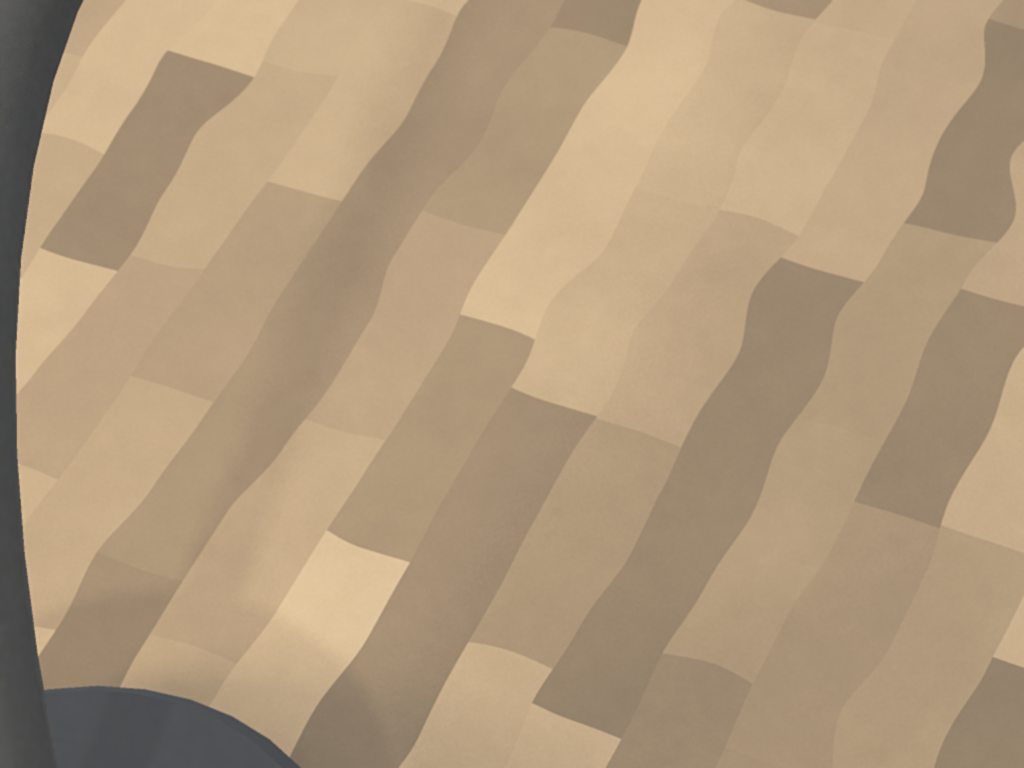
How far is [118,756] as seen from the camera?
0.81 metres

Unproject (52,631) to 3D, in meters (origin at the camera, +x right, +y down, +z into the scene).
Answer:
(-0.112, 0.061, 0.860)

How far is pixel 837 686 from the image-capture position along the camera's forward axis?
2.736 feet

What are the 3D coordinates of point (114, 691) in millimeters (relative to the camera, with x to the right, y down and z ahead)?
(-93, 72, 825)

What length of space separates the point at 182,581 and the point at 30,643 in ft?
0.54

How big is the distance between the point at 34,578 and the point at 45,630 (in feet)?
0.06

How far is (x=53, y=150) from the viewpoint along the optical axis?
0.97 metres

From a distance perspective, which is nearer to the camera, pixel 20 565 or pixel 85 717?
pixel 20 565

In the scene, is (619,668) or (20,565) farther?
(619,668)

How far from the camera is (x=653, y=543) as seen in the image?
866 millimetres

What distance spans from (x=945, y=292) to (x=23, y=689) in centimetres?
30.6

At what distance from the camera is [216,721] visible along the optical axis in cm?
81.7

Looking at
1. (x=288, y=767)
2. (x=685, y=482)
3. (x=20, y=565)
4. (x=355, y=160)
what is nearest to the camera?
(x=20, y=565)

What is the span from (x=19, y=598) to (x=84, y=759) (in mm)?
128

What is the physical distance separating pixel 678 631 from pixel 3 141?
0.31m

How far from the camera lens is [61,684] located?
84.9cm

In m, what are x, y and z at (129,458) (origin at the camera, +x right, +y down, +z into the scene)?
(-0.097, 0.019, 0.896)

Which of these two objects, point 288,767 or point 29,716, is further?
point 288,767

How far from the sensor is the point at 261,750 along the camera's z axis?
0.81 metres

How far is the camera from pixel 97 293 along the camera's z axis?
0.94m

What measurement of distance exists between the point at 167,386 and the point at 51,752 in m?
0.19

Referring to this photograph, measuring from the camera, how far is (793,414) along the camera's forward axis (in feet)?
2.92

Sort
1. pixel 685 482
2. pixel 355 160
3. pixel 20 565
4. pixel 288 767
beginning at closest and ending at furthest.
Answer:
pixel 20 565
pixel 288 767
pixel 685 482
pixel 355 160
